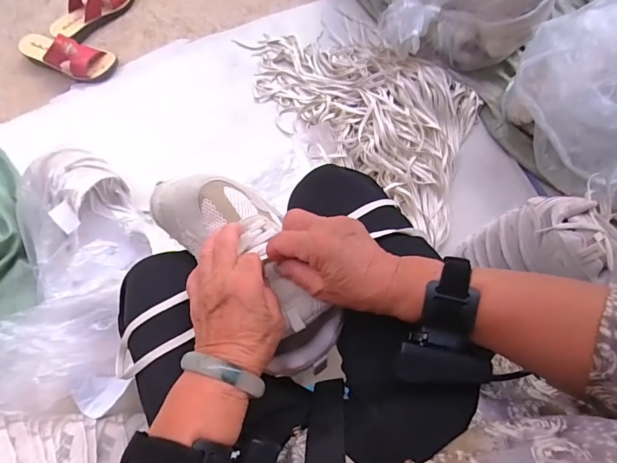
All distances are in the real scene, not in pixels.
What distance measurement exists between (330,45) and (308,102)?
0.571ft

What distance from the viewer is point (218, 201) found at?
0.390 meters

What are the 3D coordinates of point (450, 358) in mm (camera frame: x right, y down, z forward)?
(107, 96, 298)

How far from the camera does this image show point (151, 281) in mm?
433

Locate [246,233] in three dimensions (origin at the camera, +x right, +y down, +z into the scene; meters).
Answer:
(-0.060, 0.002, 0.386)

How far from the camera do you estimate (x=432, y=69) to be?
0.913m

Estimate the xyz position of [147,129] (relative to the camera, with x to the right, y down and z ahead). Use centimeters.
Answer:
(-37.4, -23.6, 91.6)

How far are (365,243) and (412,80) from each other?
0.686 meters

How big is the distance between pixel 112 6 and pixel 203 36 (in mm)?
242

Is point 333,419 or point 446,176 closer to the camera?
point 333,419

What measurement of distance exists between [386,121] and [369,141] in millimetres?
56

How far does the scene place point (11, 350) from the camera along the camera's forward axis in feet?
1.823

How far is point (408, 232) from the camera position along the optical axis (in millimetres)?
406

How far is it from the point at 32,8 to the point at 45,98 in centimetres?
29.1

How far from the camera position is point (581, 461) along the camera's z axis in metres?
0.201

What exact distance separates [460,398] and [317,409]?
0.422ft

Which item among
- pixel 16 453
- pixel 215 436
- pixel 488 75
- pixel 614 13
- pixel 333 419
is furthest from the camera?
pixel 488 75

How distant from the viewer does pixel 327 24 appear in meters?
0.997

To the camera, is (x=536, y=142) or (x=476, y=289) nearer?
(x=476, y=289)

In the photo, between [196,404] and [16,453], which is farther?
[16,453]

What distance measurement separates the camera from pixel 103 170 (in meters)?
0.769

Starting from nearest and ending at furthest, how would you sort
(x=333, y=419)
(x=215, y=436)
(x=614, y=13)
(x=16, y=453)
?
(x=215, y=436) < (x=333, y=419) < (x=16, y=453) < (x=614, y=13)

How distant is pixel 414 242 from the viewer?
415mm
